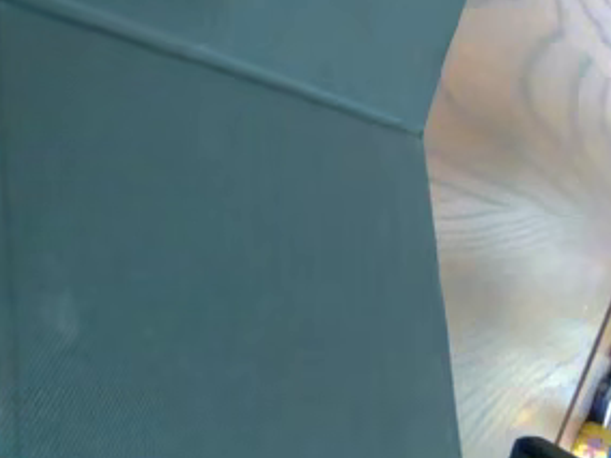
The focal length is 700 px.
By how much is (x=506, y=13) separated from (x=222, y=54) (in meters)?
0.187

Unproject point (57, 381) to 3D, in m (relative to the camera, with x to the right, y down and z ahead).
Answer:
(-0.044, 0.027, 0.118)

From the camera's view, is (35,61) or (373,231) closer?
(35,61)

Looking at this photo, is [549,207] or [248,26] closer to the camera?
[248,26]

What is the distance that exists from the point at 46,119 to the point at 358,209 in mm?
120

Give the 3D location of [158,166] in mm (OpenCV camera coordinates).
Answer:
(-32, -14, 149)

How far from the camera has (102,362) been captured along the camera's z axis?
0.127 m

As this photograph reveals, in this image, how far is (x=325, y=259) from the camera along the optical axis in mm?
205

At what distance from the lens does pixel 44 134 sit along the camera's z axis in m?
0.123

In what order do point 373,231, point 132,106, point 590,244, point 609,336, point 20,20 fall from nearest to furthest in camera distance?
1. point 20,20
2. point 132,106
3. point 373,231
4. point 590,244
5. point 609,336

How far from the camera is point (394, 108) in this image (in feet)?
0.846

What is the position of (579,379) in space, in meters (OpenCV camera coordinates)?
(0.307, 0.173, 0.872)

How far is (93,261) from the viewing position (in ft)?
0.426

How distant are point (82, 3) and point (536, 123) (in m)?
0.320

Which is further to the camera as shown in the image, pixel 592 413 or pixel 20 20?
pixel 592 413

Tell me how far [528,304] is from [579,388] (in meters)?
0.422

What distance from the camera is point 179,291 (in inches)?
5.87

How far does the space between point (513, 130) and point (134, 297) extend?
281mm

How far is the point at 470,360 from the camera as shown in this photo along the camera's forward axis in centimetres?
45.7

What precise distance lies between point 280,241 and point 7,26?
9.1cm

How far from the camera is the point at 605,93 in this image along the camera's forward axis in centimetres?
50.6

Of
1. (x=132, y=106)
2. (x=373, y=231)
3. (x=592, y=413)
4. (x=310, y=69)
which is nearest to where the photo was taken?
(x=132, y=106)

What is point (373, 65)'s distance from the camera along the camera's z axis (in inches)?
9.29
